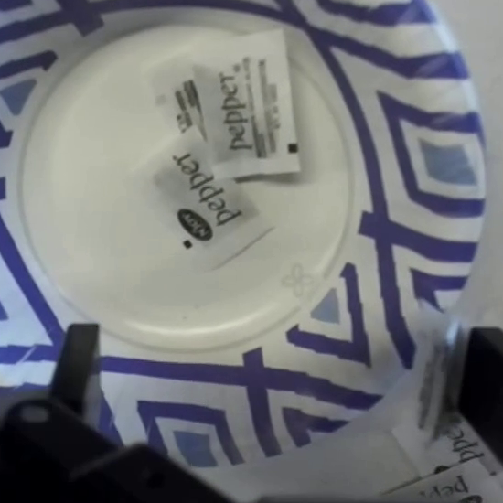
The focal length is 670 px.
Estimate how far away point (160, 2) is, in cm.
17.3
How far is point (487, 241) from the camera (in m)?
0.20
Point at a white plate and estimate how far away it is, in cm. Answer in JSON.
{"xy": [259, 348], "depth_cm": 20.4}
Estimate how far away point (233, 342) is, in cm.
20.9
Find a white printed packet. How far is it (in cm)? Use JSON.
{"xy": [239, 65], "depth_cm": 17.7}
